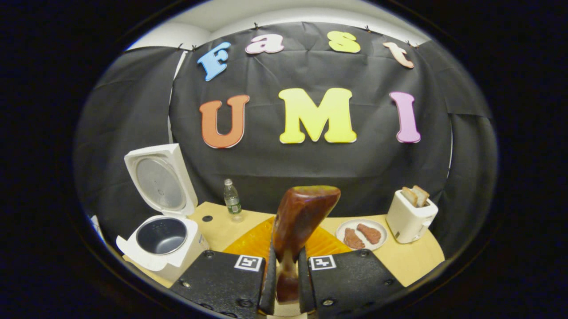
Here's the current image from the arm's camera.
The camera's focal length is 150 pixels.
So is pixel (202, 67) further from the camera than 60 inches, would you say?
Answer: Nope
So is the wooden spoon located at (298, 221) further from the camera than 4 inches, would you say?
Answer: Nope
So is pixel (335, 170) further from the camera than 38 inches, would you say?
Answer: Nope
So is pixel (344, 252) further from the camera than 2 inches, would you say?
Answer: Yep
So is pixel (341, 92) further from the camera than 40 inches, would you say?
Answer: Nope
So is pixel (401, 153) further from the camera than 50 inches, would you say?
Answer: Nope
